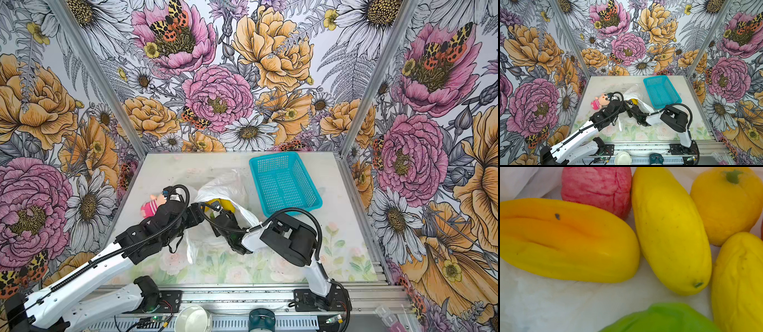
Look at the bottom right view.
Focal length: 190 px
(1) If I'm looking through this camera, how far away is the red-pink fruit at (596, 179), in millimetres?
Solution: 161 mm
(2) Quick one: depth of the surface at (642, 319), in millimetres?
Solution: 79 mm
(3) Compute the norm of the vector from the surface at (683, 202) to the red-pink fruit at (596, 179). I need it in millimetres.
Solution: 73 mm
